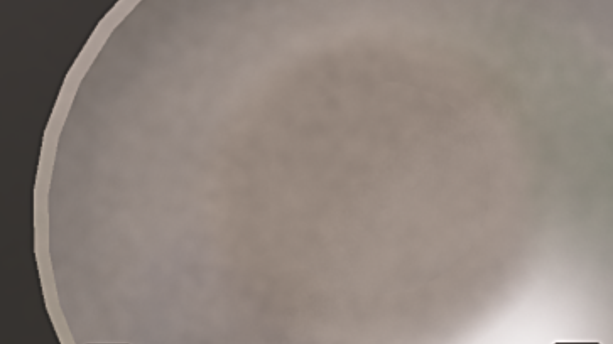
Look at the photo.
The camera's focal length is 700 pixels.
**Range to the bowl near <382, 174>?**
19cm.

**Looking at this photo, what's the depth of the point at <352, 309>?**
I'd estimate 20cm.

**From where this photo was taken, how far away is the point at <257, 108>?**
Its depth is about 18cm.

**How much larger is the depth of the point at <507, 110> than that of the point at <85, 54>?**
The gap is 4cm.

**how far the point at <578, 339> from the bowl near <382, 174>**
Approximately 7cm.

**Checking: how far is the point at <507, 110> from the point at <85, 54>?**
My estimate is 10cm.

